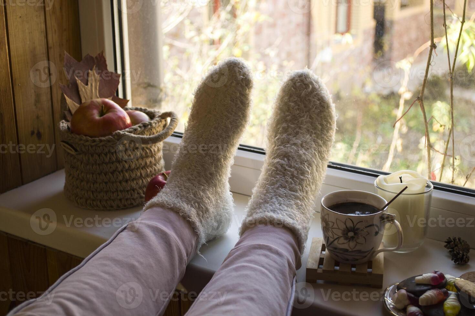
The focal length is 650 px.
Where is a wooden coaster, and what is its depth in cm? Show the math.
Position in the image: (342, 270)
Edge pixels: (307, 261), (382, 276)
Size in pixels = sqrt((382 - 307)**2 + (276 - 261)**2) = 76 px
Physical size ~ 10.2 cm
Distance from the camera = focal length * physical size / size in pixels = 650 * 10.2 / 76 = 87.2 cm
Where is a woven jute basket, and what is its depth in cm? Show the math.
Position in the image: (115, 162)
Edge pixels: (64, 192), (177, 123)
Size in pixels = sqrt((177 - 64)**2 + (192 - 123)**2) = 132 px
Physical size ~ 20.5 cm
Distance from the camera = focal length * physical size / size in pixels = 650 * 20.5 / 132 = 100.9 cm
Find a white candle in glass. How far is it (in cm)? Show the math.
Position in the image: (405, 207)
Edge pixels: (401, 170), (411, 250)
Size in pixels = sqrt((411 - 401)**2 + (250 - 170)**2) = 81 px
Physical size ~ 11.3 cm
Distance from the camera = focal length * physical size / size in pixels = 650 * 11.3 / 81 = 90.7 cm
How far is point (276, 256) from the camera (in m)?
0.807
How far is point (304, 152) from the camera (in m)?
0.952
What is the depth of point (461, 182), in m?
1.015
